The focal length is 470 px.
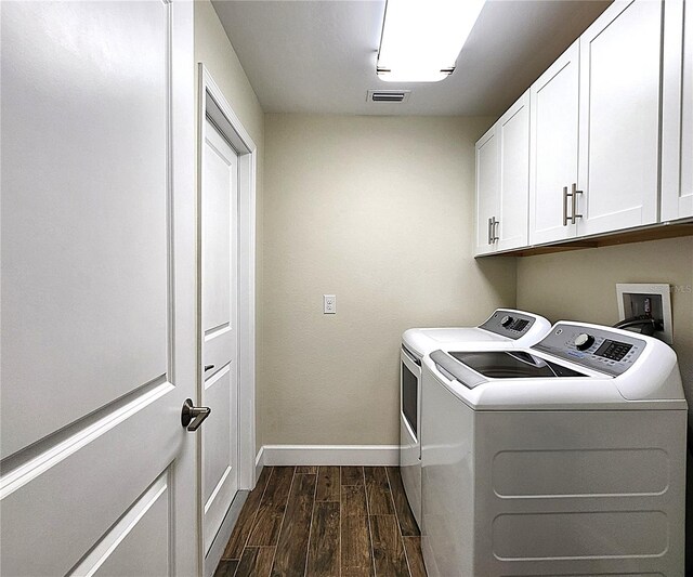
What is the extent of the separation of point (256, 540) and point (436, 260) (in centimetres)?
191

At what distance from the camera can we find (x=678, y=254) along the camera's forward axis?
154cm

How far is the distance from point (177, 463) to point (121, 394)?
1.02 ft

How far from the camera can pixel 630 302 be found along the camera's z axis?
1774mm

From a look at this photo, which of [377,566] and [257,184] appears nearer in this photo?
[377,566]

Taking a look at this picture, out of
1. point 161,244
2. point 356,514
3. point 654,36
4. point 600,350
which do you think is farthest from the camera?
point 356,514

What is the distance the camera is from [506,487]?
1.33 m

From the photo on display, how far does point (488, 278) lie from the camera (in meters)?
3.09

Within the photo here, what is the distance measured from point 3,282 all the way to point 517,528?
136cm

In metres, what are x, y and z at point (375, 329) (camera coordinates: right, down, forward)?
(0.19, 0.27, 3.11)

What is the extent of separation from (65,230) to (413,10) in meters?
1.58

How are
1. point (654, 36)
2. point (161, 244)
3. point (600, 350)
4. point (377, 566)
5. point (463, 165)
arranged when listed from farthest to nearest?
1. point (463, 165)
2. point (377, 566)
3. point (600, 350)
4. point (654, 36)
5. point (161, 244)

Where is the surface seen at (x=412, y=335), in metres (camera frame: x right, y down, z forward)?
(0.37, 0.27, 2.70)

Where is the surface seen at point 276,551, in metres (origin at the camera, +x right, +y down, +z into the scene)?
(-0.32, 1.20, 2.16)

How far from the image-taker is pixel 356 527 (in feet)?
7.73

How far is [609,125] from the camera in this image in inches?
57.2

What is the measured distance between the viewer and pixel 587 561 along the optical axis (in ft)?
4.33

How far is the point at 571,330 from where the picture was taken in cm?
187

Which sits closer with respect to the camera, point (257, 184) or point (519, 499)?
point (519, 499)

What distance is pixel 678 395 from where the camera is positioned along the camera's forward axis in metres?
1.33

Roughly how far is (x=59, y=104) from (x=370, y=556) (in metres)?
2.15

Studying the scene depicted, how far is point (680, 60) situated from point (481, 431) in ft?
3.51

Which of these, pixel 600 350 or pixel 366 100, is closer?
pixel 600 350
